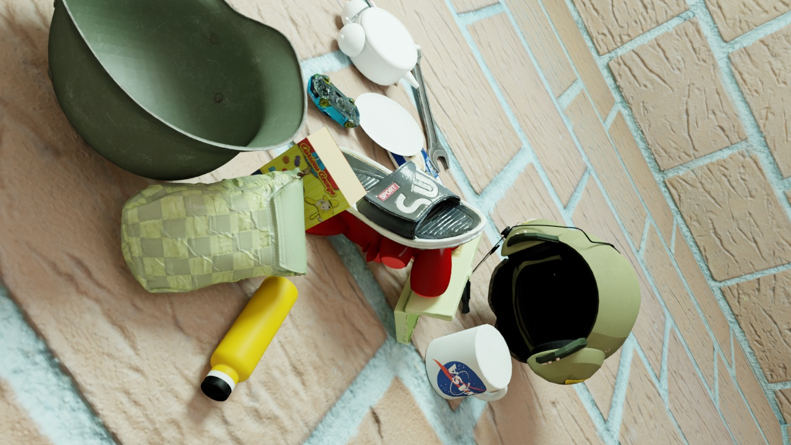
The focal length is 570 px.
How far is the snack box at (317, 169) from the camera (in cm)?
66.1
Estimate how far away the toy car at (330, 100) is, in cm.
84.7
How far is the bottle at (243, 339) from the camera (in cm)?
58.7
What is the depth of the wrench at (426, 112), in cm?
107.5
